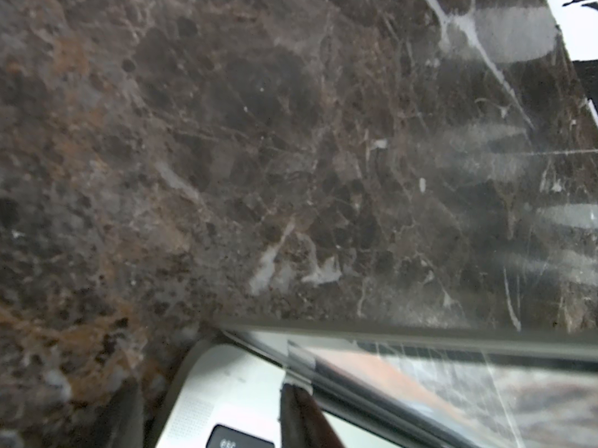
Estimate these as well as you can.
In terms of distance to the camera, between the esc key at pixel (240, 445) and point (545, 53) the larger belongs to point (545, 53).
Comparing point (73, 298) and point (220, 40), the smaller distance from the camera belongs to point (73, 298).
The depth of point (294, 252) is 13 centimeters.
When point (272, 282) and point (33, 434) are compared by distance to the camera, the closer is point (33, 434).
